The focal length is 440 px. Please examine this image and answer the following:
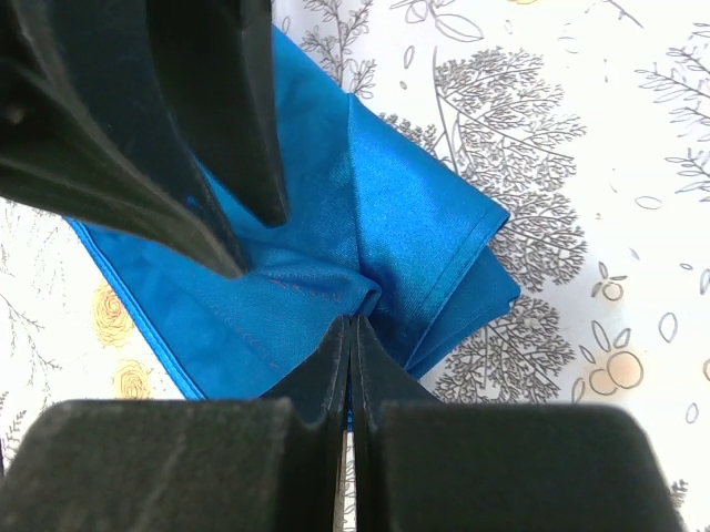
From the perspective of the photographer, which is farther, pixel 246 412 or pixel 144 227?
pixel 144 227

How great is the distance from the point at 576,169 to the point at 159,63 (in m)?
0.133

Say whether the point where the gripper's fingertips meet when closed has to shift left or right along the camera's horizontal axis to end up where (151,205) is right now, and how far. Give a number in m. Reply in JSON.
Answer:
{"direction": "left", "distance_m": 0.054}

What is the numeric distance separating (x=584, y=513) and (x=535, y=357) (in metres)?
0.125

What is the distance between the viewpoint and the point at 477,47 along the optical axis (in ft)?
0.520

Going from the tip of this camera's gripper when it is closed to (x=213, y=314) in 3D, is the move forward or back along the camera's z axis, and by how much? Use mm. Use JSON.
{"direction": "forward", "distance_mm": 41}

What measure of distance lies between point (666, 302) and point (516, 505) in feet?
0.433

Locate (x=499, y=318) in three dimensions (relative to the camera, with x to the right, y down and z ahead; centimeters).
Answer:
(5.0, 1.6, 15.0)

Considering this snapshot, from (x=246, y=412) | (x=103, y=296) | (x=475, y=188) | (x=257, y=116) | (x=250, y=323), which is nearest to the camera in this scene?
(x=246, y=412)

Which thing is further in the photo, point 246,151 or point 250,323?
point 250,323

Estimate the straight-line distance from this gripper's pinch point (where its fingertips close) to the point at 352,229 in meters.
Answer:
0.038

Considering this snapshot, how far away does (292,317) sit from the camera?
6.62 inches

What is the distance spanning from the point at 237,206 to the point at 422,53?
96mm

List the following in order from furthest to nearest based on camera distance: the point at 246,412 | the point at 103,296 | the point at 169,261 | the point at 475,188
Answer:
the point at 103,296 → the point at 169,261 → the point at 475,188 → the point at 246,412

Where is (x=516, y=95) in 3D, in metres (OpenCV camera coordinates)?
(0.057, -0.062, 0.152)

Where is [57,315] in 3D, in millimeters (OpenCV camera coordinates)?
(-168, 25, 243)

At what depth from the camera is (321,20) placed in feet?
0.608

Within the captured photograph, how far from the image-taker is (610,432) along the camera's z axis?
0.032 metres

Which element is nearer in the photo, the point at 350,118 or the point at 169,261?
the point at 350,118

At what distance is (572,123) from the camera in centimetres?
14.4

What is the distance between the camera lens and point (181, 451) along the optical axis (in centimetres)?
3.2

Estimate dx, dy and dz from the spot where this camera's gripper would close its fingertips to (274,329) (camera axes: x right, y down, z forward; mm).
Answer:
(-30, 4, 22)

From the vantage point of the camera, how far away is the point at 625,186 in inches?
5.41

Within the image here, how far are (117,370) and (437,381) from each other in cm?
16.5

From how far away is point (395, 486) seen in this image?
3.1 centimetres

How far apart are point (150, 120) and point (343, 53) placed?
4.54 inches

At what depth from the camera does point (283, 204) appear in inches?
6.19
